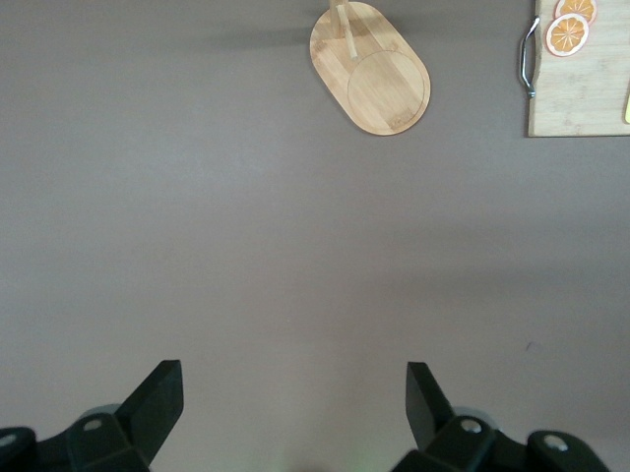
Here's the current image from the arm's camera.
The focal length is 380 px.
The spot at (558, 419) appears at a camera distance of 66.9 cm.
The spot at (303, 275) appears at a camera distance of 65.6 cm.
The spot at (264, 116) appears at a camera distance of 62.1 cm.
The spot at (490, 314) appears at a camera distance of 64.9 cm.
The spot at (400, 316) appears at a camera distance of 65.7 cm.
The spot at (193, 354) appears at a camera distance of 68.6 cm.
